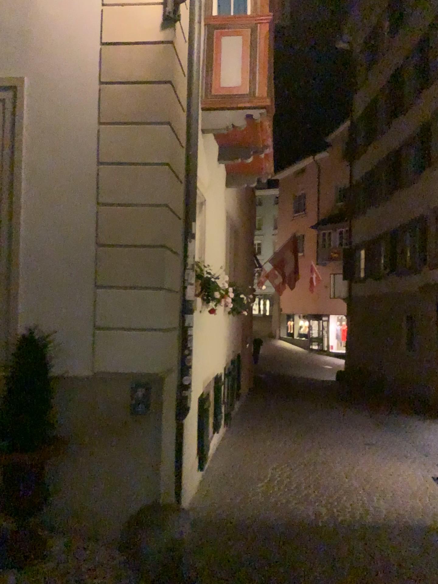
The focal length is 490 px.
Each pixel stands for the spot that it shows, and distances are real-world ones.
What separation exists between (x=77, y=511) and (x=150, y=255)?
196 centimetres

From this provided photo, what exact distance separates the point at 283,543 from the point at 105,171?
3348 millimetres

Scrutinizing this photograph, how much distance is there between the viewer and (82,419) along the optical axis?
143 inches

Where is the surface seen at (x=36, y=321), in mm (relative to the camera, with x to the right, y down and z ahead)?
(-1395, 277, 3750)

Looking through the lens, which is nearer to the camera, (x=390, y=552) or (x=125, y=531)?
(x=125, y=531)

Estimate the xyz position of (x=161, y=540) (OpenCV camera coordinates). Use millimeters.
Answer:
(-380, 1728, 3307)

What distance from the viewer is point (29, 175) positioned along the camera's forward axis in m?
3.80

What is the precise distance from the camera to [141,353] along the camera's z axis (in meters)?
3.66

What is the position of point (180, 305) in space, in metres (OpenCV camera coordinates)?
(-0.31, 0.17, 4.02)

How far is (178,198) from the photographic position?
3.68 metres

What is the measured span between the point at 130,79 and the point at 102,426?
104 inches

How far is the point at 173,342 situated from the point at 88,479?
1177mm

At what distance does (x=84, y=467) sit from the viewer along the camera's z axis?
3.60m

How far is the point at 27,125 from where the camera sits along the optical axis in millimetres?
3814

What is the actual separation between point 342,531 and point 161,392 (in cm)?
221

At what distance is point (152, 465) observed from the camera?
3547 mm

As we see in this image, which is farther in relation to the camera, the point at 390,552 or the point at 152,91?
the point at 390,552

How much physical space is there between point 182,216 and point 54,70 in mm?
1503

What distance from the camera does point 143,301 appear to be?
3664mm

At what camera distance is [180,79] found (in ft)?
13.0
